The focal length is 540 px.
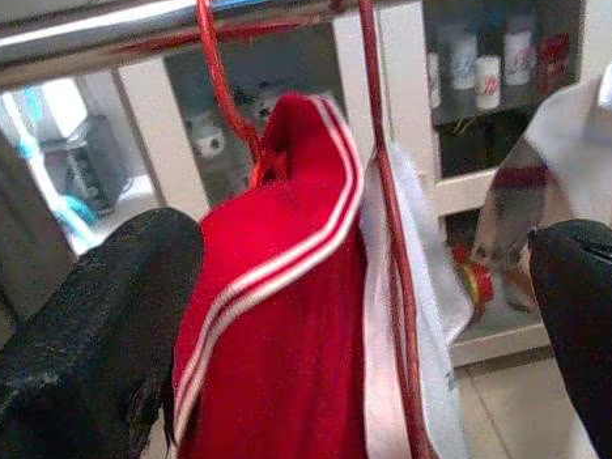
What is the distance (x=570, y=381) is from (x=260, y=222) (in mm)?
101

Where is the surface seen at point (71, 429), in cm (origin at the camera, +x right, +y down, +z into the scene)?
(-2.7, 2.3, 6.3)

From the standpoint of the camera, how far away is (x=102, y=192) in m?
1.282

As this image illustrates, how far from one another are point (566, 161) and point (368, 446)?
0.945 feet

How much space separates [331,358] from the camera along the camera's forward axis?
179mm

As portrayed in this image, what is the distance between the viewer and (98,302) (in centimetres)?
6.9

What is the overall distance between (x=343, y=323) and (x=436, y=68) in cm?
77.5

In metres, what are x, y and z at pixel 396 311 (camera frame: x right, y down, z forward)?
(0.032, 0.029, 0.188)

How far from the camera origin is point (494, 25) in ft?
2.906

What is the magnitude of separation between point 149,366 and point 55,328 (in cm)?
1.7

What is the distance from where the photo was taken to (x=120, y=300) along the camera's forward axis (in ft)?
0.232

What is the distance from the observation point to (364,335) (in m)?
0.185

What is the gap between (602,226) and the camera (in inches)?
3.52

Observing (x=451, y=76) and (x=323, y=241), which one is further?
(x=451, y=76)

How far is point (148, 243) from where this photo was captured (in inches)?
3.28

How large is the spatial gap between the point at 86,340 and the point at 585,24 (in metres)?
0.891

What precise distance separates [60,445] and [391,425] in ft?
0.434

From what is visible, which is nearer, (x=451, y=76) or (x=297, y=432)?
(x=297, y=432)

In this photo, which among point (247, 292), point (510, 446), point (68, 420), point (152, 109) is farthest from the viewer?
point (510, 446)

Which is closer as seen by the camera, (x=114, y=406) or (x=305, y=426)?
(x=114, y=406)

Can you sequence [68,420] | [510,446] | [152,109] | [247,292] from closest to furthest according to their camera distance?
[68,420] → [247,292] → [152,109] → [510,446]

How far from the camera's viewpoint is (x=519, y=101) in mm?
884

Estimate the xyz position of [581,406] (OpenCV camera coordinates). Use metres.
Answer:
(0.045, 0.029, 0.086)
